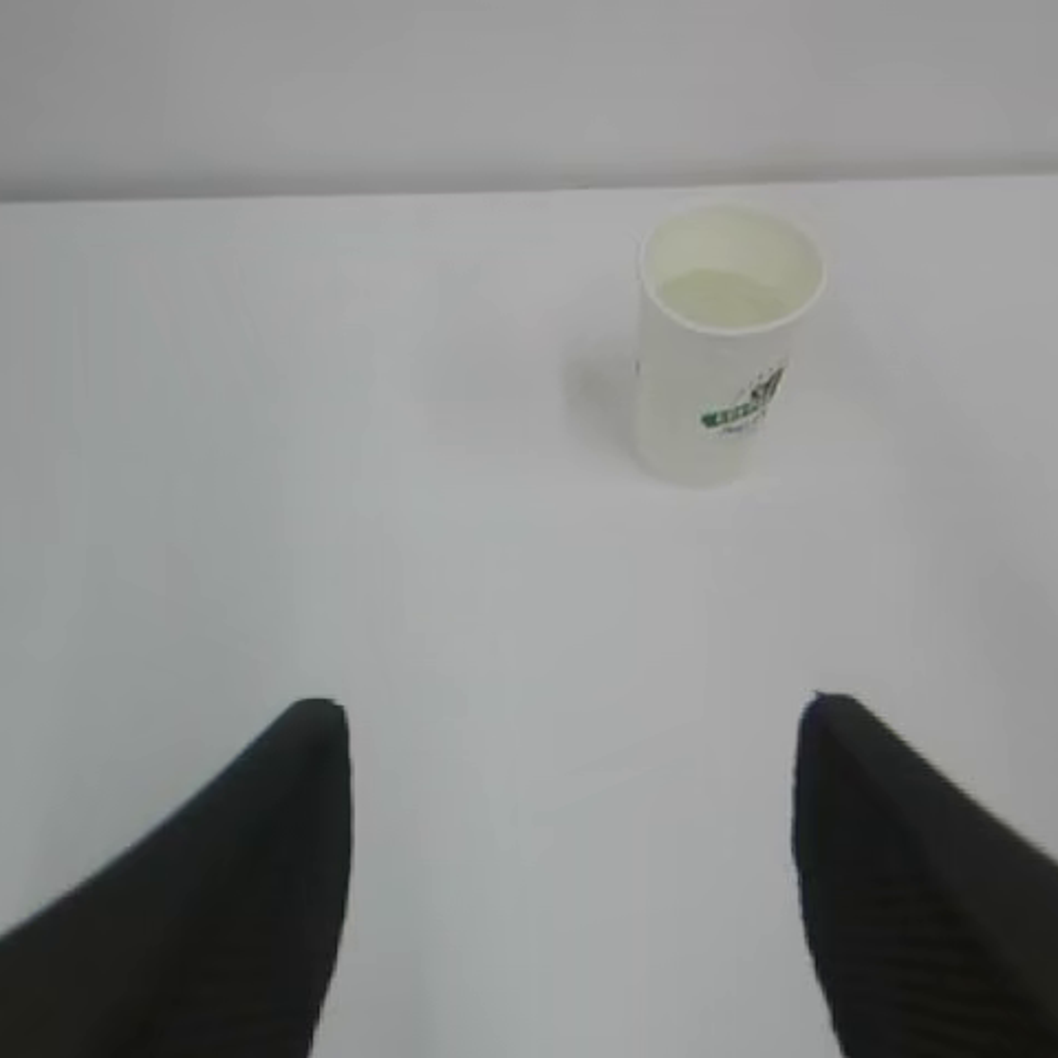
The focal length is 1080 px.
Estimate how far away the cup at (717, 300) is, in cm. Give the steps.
True size ≈ 12.3 cm
Edges: (648, 463), (757, 210)
Apparent size = sqrt((757 - 648)^2 + (463 - 210)^2) = 275 px
Depth = focal length * true size / apparent size = 1080 * 12.3 / 275 = 48.3 cm
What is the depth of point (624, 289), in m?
0.61
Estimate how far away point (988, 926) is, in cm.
7.6
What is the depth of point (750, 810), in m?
0.41
